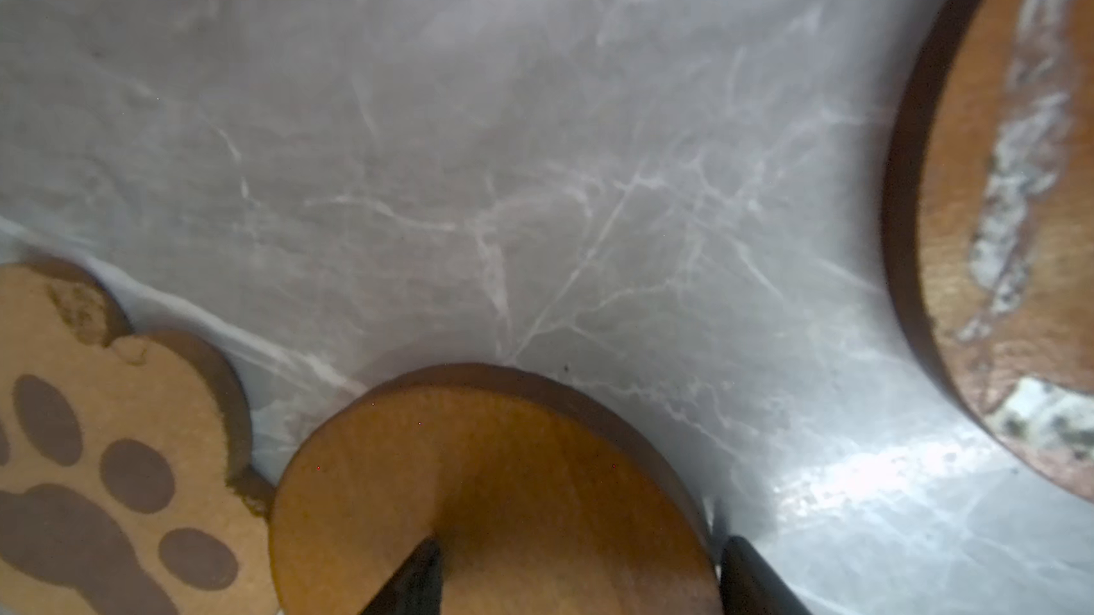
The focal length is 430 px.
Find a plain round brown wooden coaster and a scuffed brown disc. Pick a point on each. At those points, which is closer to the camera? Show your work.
Plain round brown wooden coaster: at (503, 472), depth ≈ 8.7 cm
Scuffed brown disc: at (1081, 240), depth ≈ 6.2 cm
Compare the depths: 6.2 < 8.7
Closer to the camera: scuffed brown disc
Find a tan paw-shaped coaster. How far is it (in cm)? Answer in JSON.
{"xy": [103, 472], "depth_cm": 11.4}
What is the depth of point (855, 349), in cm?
8.1
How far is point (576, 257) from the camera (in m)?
0.085
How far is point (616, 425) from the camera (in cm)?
8.9
